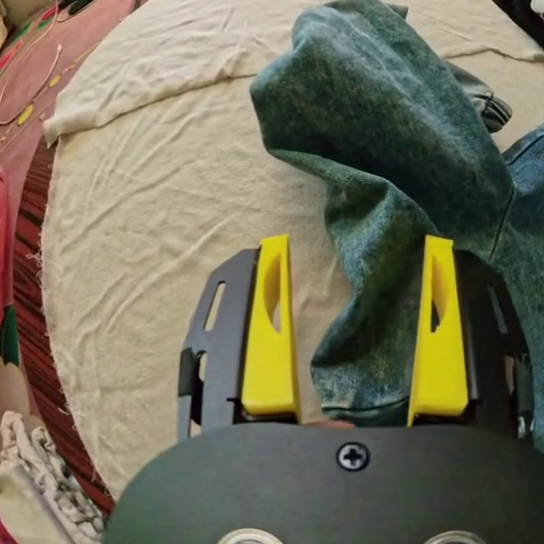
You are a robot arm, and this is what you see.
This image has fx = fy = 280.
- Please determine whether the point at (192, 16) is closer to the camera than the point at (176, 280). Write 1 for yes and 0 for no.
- 0
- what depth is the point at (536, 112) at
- The camera is 196 millimeters from the point at (536, 112).
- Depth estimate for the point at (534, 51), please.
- Around 207 millimeters.
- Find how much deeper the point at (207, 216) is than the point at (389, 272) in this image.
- By about 78 millimeters.
